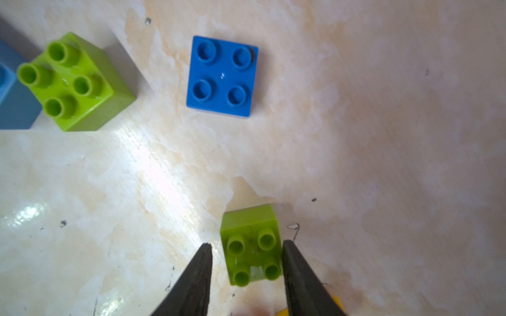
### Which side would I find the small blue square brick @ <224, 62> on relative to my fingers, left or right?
left

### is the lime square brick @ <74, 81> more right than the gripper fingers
no

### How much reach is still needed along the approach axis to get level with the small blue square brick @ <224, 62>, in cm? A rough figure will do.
~3 cm

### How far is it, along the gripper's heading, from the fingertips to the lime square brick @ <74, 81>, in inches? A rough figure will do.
~1 in

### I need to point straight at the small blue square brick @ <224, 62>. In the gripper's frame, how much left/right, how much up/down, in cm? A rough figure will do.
left: 1 cm / up: 9 cm

